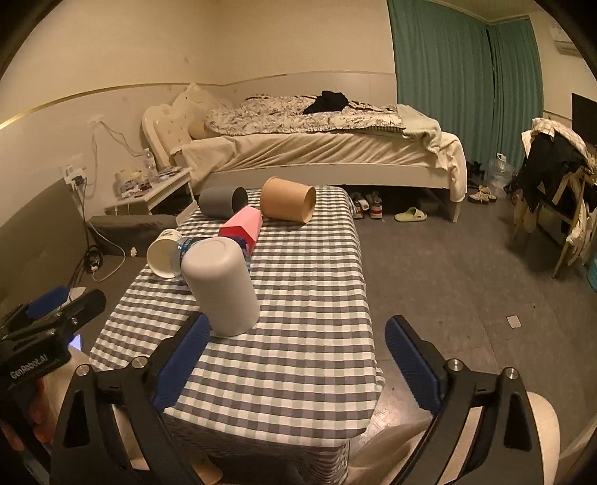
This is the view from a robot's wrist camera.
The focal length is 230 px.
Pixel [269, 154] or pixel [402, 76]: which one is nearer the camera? pixel [269, 154]
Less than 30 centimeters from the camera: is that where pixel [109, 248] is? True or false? False
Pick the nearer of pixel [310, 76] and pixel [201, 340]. pixel [201, 340]
